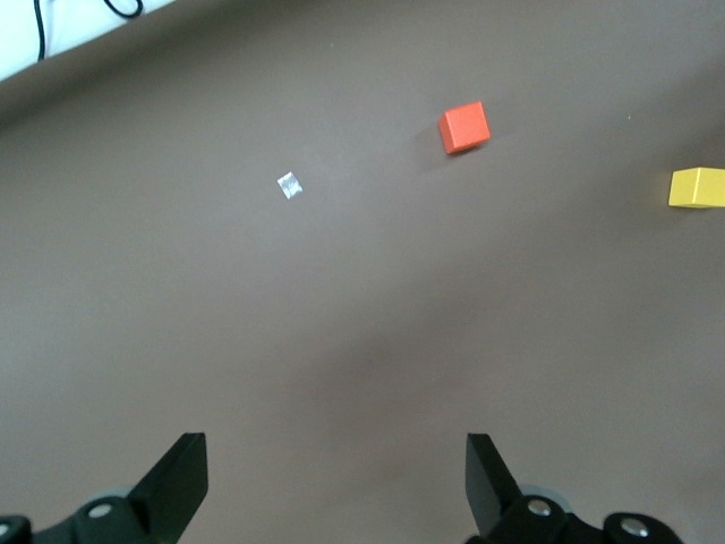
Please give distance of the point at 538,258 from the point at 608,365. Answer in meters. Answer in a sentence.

The point at 538,258 and the point at 608,365 are 0.200 m apart.

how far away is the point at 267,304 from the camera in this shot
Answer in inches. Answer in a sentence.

From where the picture was taken, the point at 267,304 is about 24.8 in away.

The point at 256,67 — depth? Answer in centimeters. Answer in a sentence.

The point at 256,67 appears at a camera distance of 59.0 cm.

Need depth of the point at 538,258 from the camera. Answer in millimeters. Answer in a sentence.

The point at 538,258 sits 636 mm from the camera.

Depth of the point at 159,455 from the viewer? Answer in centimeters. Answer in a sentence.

The range from the camera to the point at 159,455 is 65.3 cm.

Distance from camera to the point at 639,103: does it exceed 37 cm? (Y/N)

Y.

